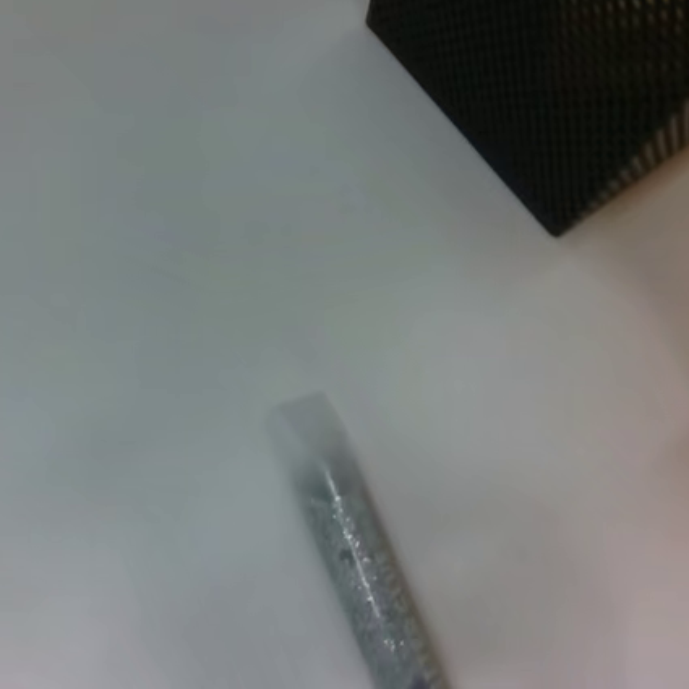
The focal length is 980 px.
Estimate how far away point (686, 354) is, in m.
0.220
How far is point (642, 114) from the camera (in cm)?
17.3
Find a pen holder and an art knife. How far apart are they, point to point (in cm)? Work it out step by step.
Pen holder: pixel (561, 57), depth ≈ 18.3 cm
Art knife: pixel (359, 561), depth ≈ 20.0 cm
Gap across the image ≈ 10.4 cm
Depth gap = 20.0 - 18.3 = 1.7 cm
Total distance = √(gap across the image² + depth gap²) = √(10.4² + 1.7²) = 10.5 cm
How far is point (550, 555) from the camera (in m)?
0.208
